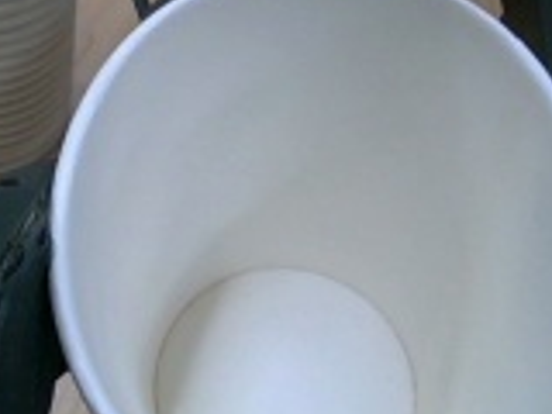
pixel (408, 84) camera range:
4.0 in
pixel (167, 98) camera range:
3.8 in
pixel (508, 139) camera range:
3.8 in
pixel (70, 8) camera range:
9.6 in
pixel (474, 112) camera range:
3.9 in
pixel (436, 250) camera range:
4.5 in
